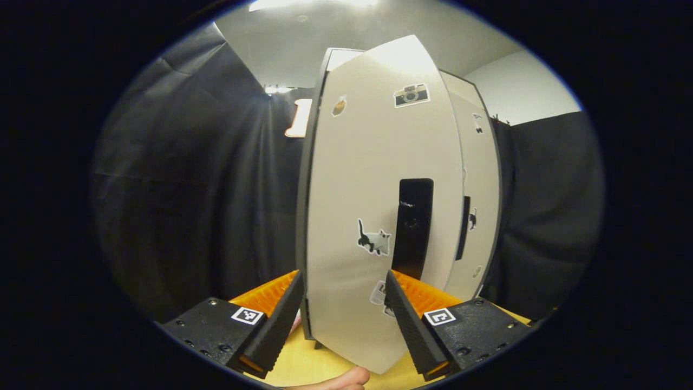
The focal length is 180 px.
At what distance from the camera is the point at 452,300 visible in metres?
0.08

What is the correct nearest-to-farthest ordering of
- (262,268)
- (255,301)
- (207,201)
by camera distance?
(255,301) < (207,201) < (262,268)

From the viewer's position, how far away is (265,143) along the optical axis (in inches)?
26.53

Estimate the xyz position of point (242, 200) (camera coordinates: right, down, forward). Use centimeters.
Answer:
(-41.0, 1.3, 60.5)

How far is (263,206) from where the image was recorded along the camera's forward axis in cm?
67.8

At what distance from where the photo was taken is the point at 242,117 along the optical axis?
52.1cm

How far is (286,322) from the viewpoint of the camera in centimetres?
7.8

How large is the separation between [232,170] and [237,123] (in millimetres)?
202

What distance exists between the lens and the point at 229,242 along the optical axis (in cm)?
52.4

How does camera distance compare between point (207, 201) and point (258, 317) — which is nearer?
point (258, 317)

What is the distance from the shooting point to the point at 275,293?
98 mm

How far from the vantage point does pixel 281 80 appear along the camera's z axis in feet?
2.48

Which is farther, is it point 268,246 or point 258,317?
point 268,246

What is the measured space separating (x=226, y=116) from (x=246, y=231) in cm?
50.8

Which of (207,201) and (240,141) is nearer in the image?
(207,201)

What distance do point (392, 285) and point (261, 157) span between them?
73.7 cm

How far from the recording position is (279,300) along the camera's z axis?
89 millimetres

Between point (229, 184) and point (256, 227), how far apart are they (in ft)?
0.80

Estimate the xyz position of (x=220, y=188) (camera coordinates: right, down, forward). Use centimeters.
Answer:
(-41.9, -3.6, 46.8)

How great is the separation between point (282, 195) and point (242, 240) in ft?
0.92

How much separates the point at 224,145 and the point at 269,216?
38.0cm

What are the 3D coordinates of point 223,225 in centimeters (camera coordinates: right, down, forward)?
(-43.1, 11.0, 49.7)

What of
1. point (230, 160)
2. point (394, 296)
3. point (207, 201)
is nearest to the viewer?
point (394, 296)
